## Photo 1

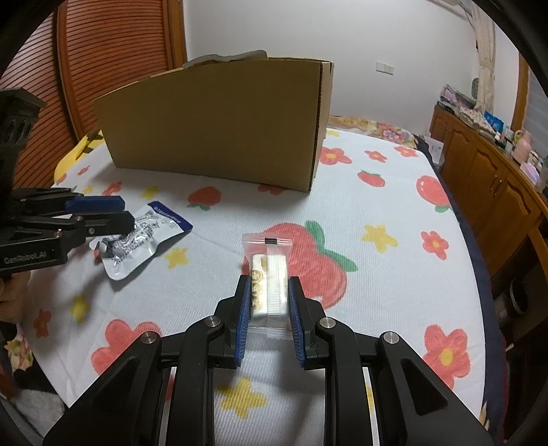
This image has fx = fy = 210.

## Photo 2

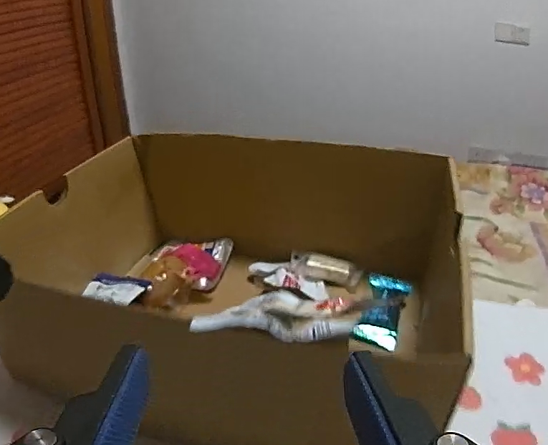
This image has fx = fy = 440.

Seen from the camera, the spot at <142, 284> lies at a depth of 34.7 centimetres.
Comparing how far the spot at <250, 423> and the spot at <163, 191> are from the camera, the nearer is the spot at <250, 423>.
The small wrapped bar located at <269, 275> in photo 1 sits 11.7 centimetres from the camera.
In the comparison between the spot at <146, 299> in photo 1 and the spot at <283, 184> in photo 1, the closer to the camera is the spot at <146, 299> in photo 1.
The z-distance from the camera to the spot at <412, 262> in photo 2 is 38.6 centimetres.
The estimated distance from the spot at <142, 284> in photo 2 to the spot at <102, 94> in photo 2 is 109.4 centimetres.
